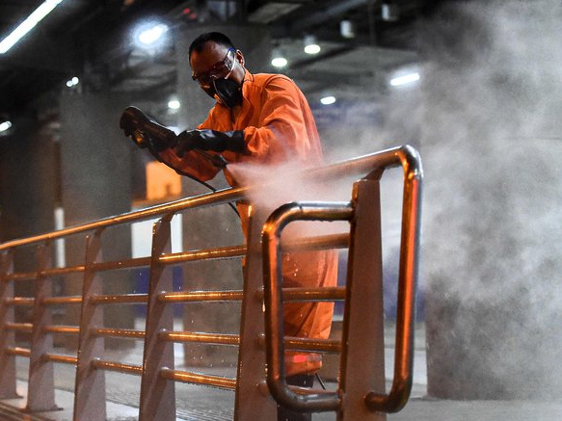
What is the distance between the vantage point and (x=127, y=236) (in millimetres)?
18050

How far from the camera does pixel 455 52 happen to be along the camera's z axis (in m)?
7.74

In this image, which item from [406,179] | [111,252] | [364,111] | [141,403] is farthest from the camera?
[364,111]

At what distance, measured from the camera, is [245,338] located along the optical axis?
346cm

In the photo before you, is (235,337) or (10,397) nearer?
(235,337)

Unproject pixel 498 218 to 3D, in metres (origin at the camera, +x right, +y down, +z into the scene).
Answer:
(1.58, 0.06, 7.51)

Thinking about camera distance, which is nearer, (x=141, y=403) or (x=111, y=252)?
(x=141, y=403)

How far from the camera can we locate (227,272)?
40.7ft

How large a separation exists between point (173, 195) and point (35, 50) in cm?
1130

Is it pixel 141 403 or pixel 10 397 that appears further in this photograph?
pixel 10 397

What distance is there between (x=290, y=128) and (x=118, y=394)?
5082 mm

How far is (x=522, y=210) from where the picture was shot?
24.7 ft

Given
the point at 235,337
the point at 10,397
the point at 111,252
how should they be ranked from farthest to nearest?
1. the point at 111,252
2. the point at 10,397
3. the point at 235,337

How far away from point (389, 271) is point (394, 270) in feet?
2.06

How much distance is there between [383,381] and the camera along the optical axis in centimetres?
297

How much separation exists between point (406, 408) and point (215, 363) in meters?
5.17

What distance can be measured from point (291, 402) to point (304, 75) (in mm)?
19411

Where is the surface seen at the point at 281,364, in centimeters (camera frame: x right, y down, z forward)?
(0, 44, 291)

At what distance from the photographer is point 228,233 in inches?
475

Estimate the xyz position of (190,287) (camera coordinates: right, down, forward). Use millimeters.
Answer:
(-1169, 995, 13144)

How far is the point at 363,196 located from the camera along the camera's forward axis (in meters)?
3.00

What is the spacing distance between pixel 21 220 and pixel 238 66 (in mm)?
18204

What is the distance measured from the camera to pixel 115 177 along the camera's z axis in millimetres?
18176
